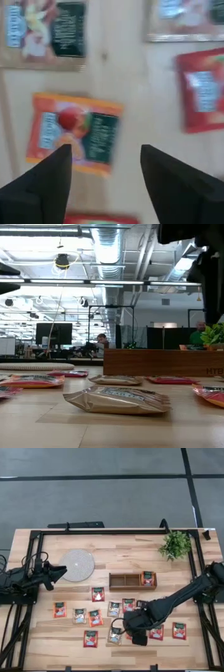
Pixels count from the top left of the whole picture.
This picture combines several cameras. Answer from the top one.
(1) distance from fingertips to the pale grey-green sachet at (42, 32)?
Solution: ~4.6 inches.
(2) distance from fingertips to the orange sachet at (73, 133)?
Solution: ~2.9 inches.
